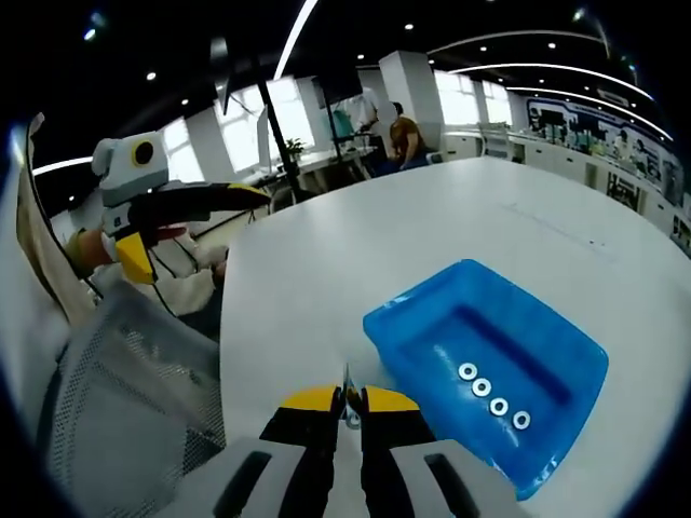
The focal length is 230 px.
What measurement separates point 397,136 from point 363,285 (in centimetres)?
209.9

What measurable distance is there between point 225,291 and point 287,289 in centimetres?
13.2

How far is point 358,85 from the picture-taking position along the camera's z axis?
1.25 metres

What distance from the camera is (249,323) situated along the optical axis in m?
0.27

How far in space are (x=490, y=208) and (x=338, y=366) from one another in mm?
419

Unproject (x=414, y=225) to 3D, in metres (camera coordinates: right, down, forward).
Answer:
(0.118, -0.092, 0.392)

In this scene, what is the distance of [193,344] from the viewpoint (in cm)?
22.0

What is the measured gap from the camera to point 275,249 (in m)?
0.44

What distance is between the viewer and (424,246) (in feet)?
1.07

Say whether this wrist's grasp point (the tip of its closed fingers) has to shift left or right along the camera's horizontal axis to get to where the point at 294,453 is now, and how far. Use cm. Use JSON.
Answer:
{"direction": "left", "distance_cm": 1.9}

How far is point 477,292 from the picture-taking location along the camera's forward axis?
19.0 cm

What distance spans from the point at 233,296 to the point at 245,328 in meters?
0.09

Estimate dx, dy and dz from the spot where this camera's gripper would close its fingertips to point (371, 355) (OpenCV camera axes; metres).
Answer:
(0.017, 0.011, 0.074)

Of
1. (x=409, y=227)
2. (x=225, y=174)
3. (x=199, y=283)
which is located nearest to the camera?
(x=409, y=227)

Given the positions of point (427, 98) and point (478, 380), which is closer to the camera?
point (478, 380)

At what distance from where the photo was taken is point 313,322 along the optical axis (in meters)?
0.25

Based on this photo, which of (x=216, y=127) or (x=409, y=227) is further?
(x=216, y=127)

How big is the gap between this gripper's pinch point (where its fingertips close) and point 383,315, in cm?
5.9

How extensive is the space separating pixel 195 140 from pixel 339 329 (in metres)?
4.35

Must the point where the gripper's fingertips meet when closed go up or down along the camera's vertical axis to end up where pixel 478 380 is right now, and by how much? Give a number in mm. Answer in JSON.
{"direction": "down", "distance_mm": 21}

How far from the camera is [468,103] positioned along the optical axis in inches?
139.49

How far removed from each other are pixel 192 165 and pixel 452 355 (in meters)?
4.42

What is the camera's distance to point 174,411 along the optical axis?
146mm

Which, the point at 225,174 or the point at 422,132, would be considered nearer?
the point at 422,132

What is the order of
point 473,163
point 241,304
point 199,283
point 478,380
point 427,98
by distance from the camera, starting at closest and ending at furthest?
point 478,380 → point 241,304 → point 199,283 → point 473,163 → point 427,98

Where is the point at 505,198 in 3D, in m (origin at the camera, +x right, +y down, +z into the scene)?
(0.371, -0.185, 0.421)

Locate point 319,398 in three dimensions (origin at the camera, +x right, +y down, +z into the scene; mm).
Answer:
(-12, 52, 86)
